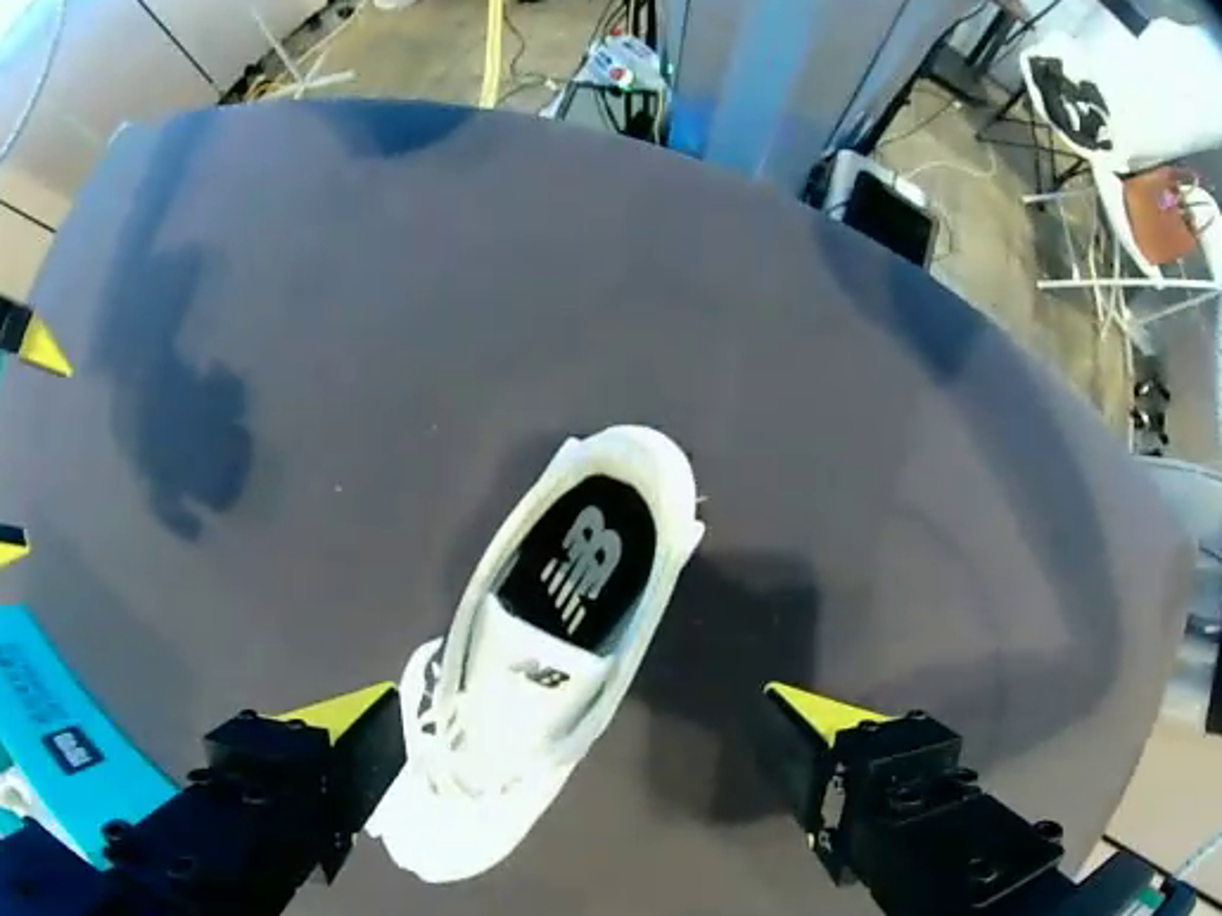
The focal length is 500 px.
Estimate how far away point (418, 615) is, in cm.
28.8
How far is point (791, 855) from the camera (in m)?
0.271
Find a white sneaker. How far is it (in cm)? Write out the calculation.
Location: (506, 698)
Edge pixels: (461, 601), (615, 707)
Span in the image = sqrt((615 - 461)^2 + (707 - 601)^2) = 187 px
Real span ≈ 7.5 cm
Depth = focal length * real span / span in the image = 500 * 7.5 / 187 = 20.1 cm
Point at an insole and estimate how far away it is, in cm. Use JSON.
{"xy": [580, 573], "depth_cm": 24.4}
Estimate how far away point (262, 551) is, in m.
0.293
